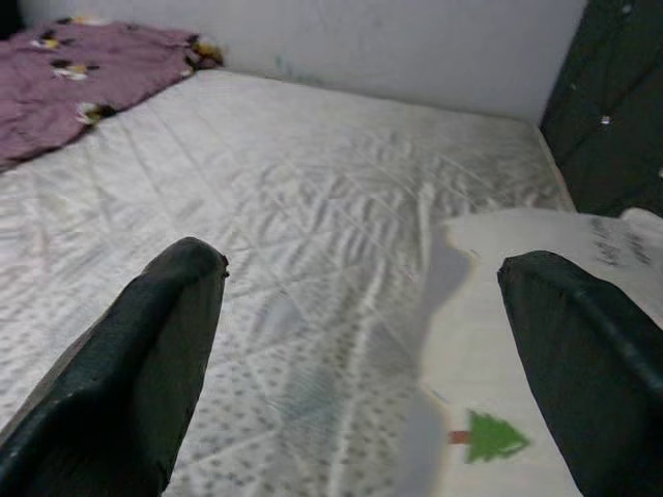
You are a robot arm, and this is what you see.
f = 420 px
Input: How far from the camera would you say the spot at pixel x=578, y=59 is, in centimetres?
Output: Approx. 105 centimeters
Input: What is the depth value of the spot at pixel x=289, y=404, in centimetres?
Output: Approx. 48 centimeters
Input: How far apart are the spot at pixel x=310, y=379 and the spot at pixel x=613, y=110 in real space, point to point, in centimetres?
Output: Approx. 78 centimeters
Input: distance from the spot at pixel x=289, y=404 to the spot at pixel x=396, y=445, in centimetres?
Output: Approx. 13 centimeters
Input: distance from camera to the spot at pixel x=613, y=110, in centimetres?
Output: Approx. 82 centimeters
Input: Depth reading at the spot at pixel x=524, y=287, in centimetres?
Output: Approx. 9 centimeters
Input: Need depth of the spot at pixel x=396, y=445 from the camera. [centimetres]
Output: Approx. 46 centimeters
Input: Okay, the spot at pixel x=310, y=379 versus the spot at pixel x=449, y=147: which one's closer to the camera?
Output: The spot at pixel x=310, y=379
